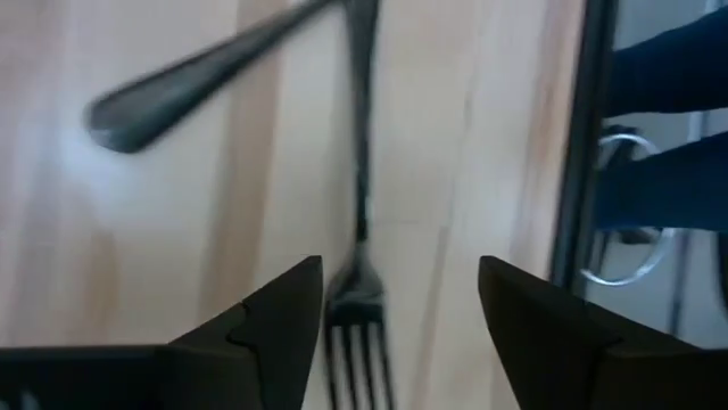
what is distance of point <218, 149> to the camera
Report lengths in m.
The distance between the lens and point <218, 149> is 0.116m.
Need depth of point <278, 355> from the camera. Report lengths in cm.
In this image, the depth of point <278, 355> is roughly 6.8cm.
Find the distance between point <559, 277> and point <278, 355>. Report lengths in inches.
Measured point to point, point <559, 277> and point <278, 355> are 5.7in apart.
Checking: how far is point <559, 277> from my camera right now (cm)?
The z-distance from the camera to point <559, 277> is 16.7cm.
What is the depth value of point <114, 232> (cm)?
Seen from the camera, point <114, 232> lies at a depth of 10.8cm.
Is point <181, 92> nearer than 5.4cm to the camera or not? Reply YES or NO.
NO.
